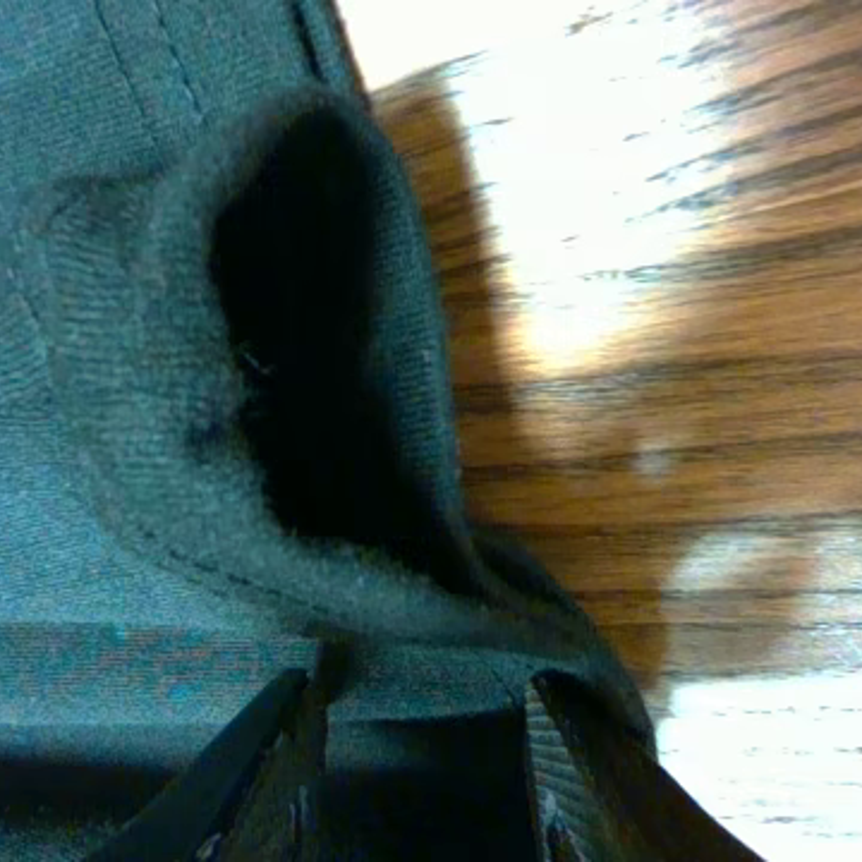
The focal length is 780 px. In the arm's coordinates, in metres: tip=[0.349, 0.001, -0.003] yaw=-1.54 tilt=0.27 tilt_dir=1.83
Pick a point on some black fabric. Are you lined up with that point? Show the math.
Black fabric: at (61, 451)
Where the gripper would land: (427, 697)
Gap right in the picture ≈ -0.044 m
Gap up in the picture ≈ 0.030 m
Picture right, in the arm's axes = (cos(yaw), sin(yaw)) = (cos(-1.54), sin(-1.54)) = (0.031, -1.000)
Picture up, in the arm's axes = (-sin(yaw), cos(yaw)) = (1.000, 0.031)
Move = gap right × picture right + gap up × picture up = -0.044 × (0.031, -1.000) + 0.030 × (1.000, 0.031) = (0.029, 0.045) m
Target = tip + move = (0.349, 0.001) + (0.029, 0.045) = (0.378, 0.046) m
Distance to move = √(0.029² + 0.045²) = 0.054 m
Lined up (within 0.02 m)? 0.054 ≥ 0.02, so no
